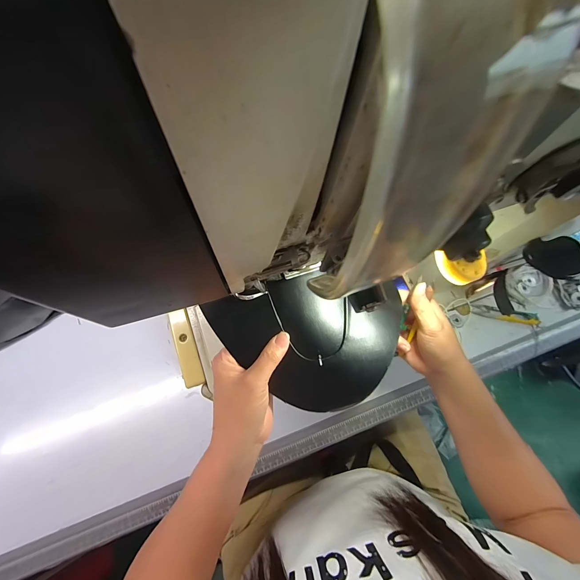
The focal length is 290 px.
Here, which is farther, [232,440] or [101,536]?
[101,536]

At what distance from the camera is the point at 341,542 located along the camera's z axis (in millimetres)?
256

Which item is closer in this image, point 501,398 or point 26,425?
point 26,425

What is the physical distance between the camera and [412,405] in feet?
1.429

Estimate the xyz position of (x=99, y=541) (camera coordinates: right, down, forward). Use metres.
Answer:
(-0.238, 0.315, 0.354)

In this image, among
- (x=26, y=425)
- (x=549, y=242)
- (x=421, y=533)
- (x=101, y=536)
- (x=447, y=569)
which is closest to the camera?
(x=447, y=569)

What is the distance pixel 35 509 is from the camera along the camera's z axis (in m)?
0.356

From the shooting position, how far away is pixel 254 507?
0.464 metres

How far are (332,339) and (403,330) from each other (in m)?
0.108

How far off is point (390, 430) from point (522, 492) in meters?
0.221

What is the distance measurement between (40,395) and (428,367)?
0.527 m

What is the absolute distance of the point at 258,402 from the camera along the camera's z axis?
0.247 m

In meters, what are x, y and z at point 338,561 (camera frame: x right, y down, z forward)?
(0.040, 0.226, 0.235)

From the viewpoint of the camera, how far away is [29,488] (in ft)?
1.194

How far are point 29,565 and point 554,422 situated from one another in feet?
5.172

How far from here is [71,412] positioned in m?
0.407

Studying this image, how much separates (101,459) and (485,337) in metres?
0.603

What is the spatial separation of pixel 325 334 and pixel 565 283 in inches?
20.18

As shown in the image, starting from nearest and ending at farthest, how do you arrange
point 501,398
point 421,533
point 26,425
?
point 421,533
point 26,425
point 501,398

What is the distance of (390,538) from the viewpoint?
0.248 metres

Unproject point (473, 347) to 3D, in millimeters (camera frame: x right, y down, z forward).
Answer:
(300, 95, 469)

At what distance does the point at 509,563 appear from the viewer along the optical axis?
0.213 metres

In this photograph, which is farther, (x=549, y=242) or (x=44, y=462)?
(x=44, y=462)
